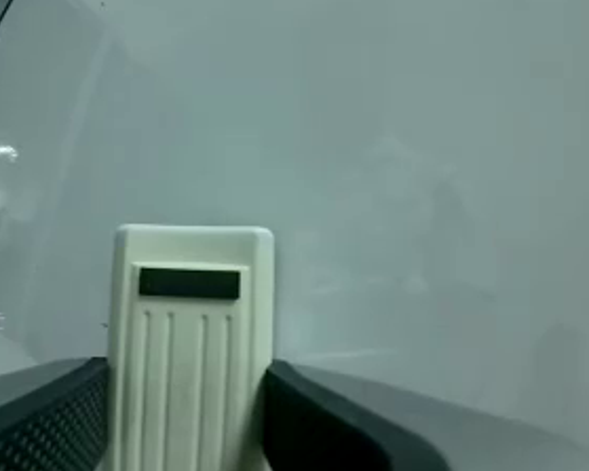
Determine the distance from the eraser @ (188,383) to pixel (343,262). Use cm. Approximately 6.8 centimeters.
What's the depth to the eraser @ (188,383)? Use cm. Approximately 9.2 centimeters.
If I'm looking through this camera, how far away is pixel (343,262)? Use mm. Approximately 121 millimeters.
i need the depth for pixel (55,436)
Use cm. Approximately 5.6 centimeters.
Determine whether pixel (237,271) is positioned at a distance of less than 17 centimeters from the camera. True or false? True.
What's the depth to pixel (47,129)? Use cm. Approximately 19.9 centimeters.
